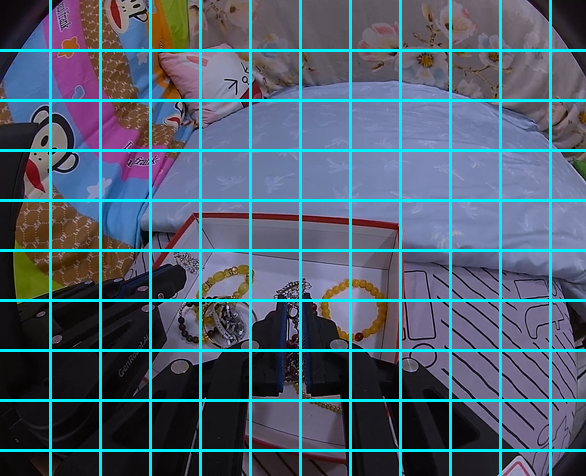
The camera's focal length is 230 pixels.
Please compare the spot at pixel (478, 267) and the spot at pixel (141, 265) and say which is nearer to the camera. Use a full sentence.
In the comparison between the spot at pixel (478, 267) and the spot at pixel (141, 265), the closer to the camera is the spot at pixel (478, 267).
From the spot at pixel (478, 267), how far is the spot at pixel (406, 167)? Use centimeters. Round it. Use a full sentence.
As the crow flies, the spot at pixel (478, 267) to the spot at pixel (406, 167) is 18 cm.
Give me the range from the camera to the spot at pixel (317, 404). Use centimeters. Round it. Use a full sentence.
The spot at pixel (317, 404) appears at a camera distance of 15 cm.
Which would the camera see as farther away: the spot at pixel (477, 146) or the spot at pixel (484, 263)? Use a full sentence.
Of the two, the spot at pixel (477, 146) and the spot at pixel (484, 263), the farther is the spot at pixel (477, 146).
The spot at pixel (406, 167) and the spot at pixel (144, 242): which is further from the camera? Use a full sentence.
Of the spot at pixel (406, 167) and the spot at pixel (144, 242), the more distant from the viewpoint is the spot at pixel (144, 242).
